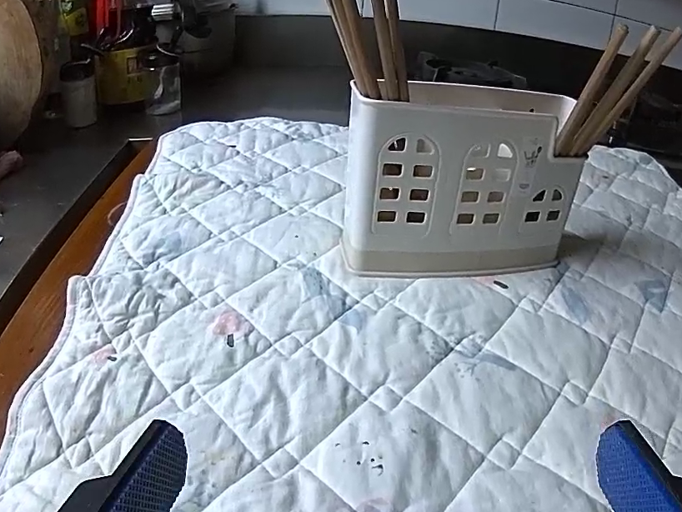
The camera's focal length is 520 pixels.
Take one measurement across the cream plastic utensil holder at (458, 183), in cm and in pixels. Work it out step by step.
Physical size ≈ 16.0 cm
Opposite edges: (459, 274), (469, 85)
Size in the image = sqrt((469 - 459)^2 + (274 - 85)^2) = 189 px
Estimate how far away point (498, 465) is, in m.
0.28
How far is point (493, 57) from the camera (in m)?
1.20
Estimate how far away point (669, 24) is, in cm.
118.0
